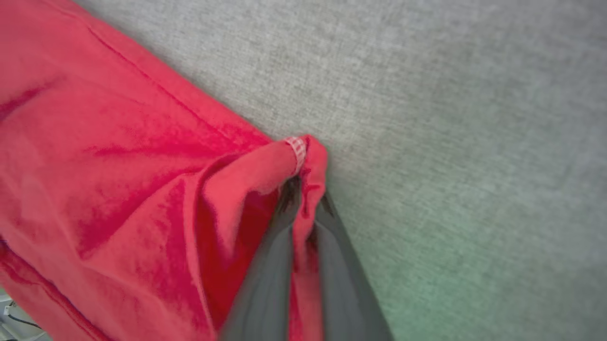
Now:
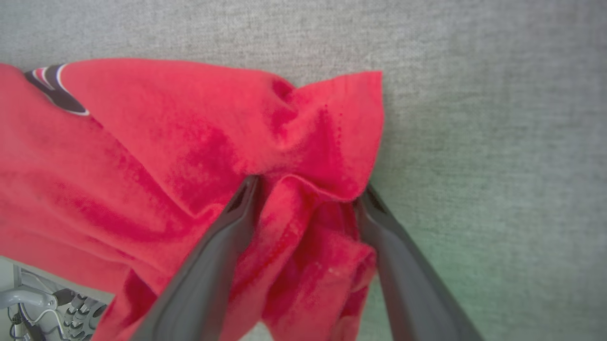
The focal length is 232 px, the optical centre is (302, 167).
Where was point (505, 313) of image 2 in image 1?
out of view
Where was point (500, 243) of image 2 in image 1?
out of view
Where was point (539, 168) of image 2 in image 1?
out of view
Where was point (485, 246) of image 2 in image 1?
out of view
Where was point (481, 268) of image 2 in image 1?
out of view
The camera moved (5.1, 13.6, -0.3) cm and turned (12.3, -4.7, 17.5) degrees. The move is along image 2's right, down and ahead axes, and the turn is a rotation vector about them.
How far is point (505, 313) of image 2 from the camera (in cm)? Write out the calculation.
Match in image 1: out of view, so can't triangulate
Estimated depth ~ 8.5 cm
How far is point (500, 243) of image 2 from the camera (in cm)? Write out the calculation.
Match in image 1: out of view, so can't triangulate
Estimated depth ~ 8.1 cm
